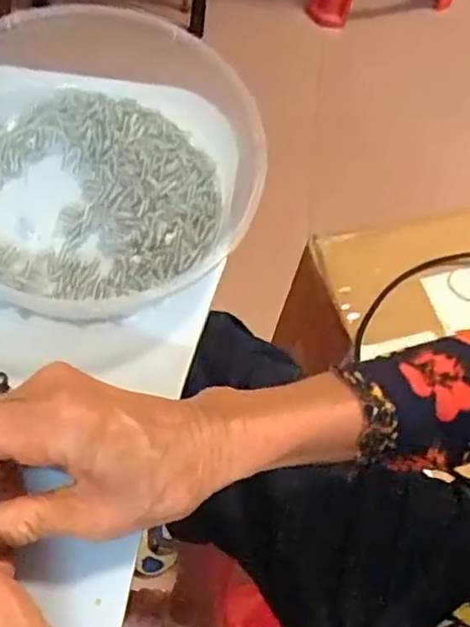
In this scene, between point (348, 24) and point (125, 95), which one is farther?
point (348, 24)

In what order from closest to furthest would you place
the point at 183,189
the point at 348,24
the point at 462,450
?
1. the point at 462,450
2. the point at 183,189
3. the point at 348,24

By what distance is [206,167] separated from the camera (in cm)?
39.6

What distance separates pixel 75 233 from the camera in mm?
369

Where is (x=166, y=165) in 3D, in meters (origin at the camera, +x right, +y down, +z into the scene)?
(-0.042, -0.080, 0.391)

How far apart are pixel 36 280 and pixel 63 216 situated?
45mm

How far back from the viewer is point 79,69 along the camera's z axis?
1.386 ft

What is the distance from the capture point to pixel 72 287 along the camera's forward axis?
1.146 ft

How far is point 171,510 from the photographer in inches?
10.12

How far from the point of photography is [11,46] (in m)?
0.404

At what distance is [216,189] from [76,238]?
0.275 feet

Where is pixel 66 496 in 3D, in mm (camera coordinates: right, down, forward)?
(-70, 76, 251)

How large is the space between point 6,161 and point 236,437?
22.2cm

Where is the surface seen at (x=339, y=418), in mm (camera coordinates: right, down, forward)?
(47, 50, 296)

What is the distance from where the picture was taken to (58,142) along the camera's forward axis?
1.300ft

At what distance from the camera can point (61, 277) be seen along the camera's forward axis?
35.4 centimetres

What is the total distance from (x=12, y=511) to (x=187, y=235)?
0.185 metres

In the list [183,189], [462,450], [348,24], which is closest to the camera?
[462,450]

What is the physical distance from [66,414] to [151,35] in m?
0.251

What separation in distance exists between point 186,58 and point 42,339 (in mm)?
181

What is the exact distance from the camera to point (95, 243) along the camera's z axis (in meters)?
0.366

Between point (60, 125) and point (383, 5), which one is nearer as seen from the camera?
point (60, 125)
